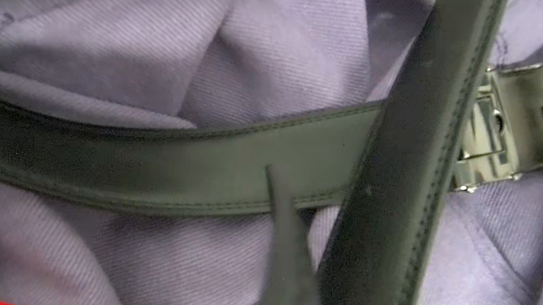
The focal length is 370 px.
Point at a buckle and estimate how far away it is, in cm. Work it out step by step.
Pixel: (538, 125)
Edges: (511, 70), (535, 169)
Span in the image = √((535 - 511)² + (169 - 70)²) = 102 px
Actual span ≈ 3.3 cm
Depth = focal length · actual span / span in the image = 370 · 3.3 / 102 = 12.0 cm
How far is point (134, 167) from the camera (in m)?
0.121
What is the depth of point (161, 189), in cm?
12.1
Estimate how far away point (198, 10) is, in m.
0.115
